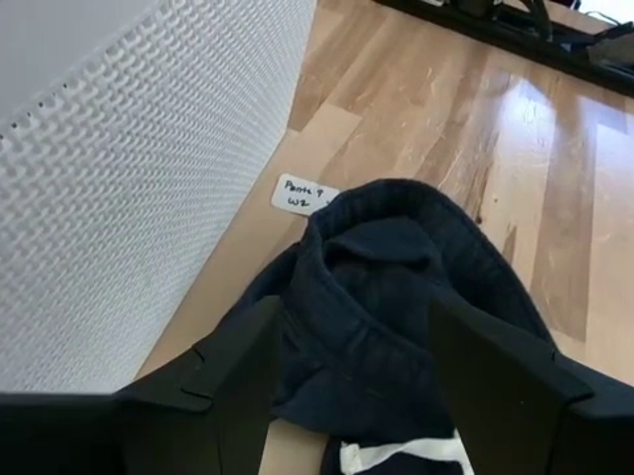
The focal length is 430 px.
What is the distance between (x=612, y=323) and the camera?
320 mm

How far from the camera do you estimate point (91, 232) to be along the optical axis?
0.477ft

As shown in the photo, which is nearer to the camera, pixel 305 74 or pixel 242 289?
pixel 242 289

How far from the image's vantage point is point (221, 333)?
81 mm

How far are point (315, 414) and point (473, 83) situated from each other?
41.7 cm

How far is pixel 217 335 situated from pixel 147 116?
0.332 ft

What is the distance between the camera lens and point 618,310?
1.080 ft

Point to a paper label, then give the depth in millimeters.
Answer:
[300, 195], 343 millimeters

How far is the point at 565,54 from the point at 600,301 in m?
0.34

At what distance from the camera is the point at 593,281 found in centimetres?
34.3

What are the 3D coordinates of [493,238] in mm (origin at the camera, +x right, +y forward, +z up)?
(143, 352, -1)

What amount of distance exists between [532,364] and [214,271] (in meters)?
0.25

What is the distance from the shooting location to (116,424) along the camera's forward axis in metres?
0.04

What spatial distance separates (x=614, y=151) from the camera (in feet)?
1.50

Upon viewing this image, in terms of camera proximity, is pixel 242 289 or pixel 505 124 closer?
pixel 242 289

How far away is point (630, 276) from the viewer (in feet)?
1.16

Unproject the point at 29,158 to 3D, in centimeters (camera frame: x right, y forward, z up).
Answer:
(-7.2, 10.4, 2.0)

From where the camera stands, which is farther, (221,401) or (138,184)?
(138,184)
